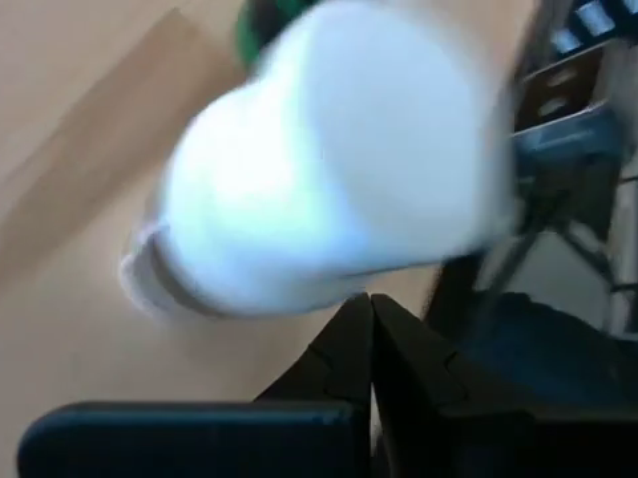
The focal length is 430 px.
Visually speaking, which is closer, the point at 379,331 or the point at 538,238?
the point at 379,331

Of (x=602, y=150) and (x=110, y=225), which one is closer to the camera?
(x=110, y=225)

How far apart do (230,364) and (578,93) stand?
0.532ft

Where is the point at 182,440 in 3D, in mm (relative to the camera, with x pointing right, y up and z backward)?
(-11, -16, -35)

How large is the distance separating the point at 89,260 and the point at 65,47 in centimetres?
6.2

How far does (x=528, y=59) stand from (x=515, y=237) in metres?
0.129

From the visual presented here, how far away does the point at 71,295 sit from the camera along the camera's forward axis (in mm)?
113

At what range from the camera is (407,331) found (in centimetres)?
8.1

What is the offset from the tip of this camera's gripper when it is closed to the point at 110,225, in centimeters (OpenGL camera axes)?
(-7.0, 2.4, -1.1)

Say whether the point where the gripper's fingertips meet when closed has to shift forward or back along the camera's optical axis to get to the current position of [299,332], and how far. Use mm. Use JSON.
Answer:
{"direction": "forward", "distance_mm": 35}

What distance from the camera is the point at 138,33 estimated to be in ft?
0.439

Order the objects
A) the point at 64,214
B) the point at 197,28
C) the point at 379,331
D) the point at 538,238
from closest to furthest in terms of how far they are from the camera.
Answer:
the point at 379,331, the point at 64,214, the point at 197,28, the point at 538,238

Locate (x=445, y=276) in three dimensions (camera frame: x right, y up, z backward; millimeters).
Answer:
(54, -16, -182)

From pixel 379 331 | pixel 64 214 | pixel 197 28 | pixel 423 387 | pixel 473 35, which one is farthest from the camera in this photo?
pixel 473 35

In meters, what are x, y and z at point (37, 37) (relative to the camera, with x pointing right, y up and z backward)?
(-0.078, 0.056, -0.119)

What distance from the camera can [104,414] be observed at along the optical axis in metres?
0.034

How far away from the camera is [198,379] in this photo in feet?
0.411

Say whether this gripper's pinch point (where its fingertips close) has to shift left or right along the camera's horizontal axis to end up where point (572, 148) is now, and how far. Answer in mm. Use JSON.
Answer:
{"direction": "right", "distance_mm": 87}

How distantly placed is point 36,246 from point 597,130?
0.614 feet

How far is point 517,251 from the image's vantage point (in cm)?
17.1

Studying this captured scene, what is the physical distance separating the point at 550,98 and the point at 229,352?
0.524 ft

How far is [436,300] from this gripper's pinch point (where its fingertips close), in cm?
7.8

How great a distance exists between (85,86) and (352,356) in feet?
0.358

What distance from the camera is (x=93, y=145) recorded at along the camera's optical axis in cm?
12.2

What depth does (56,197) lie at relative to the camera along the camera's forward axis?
0.115m

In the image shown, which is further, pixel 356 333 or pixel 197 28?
pixel 197 28

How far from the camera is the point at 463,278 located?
0.589 feet
